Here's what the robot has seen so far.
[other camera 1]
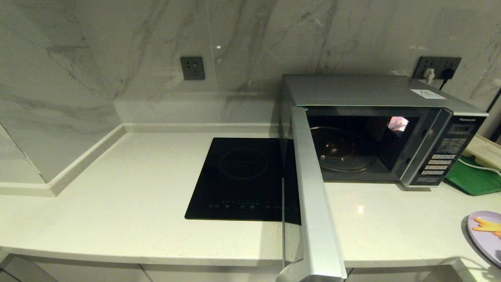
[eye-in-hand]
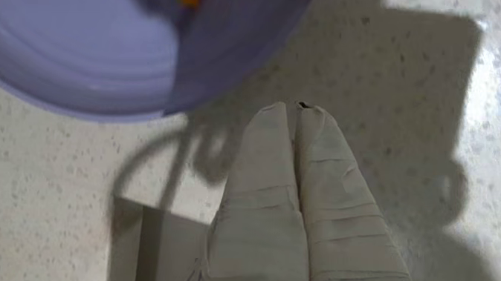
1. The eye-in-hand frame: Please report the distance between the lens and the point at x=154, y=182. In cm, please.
22.7
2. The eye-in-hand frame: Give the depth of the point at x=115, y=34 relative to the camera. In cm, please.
21.0
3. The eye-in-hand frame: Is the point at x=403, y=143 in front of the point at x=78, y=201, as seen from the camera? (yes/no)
yes
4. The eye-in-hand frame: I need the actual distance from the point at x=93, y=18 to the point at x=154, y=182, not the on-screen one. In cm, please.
8.0
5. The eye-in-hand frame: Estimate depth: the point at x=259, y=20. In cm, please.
18.7
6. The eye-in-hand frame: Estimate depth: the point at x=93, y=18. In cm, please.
21.0
